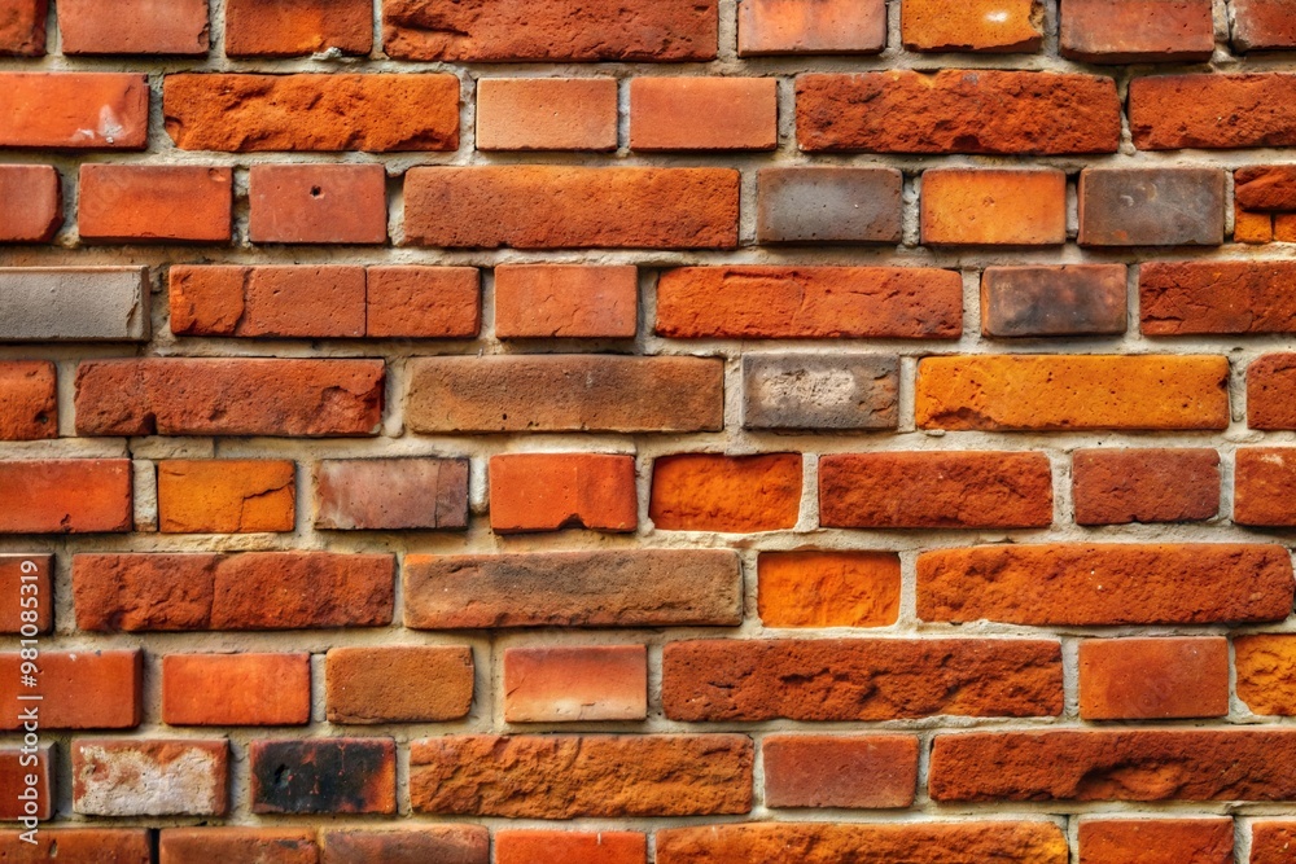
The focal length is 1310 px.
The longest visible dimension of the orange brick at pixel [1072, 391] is 8.4 inches.
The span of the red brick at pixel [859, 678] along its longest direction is 10.7 inches.
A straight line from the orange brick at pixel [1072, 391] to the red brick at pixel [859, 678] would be 9.7 inches long.
